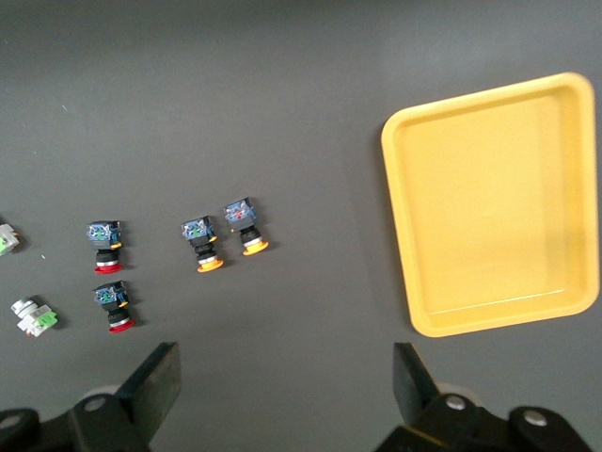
viewer distance to pixel column 102, row 120 (centimeters) ... 51.9
range to pixel column 156, row 246 (centimeters) ... 56.3
pixel column 98, row 168 z-depth (centimeters) ... 53.7
distance from pixel column 20, row 237 to pixel column 367, row 410 (centimeters) ... 63.1
pixel column 70, row 154 depth (centimeters) ... 53.5
pixel column 20, row 237 z-depth (centimeters) ... 57.2
pixel column 168, row 424 depth (centimeters) ... 64.4
pixel column 102, row 120 to pixel column 168, row 424 dist (centimeters) ... 52.3
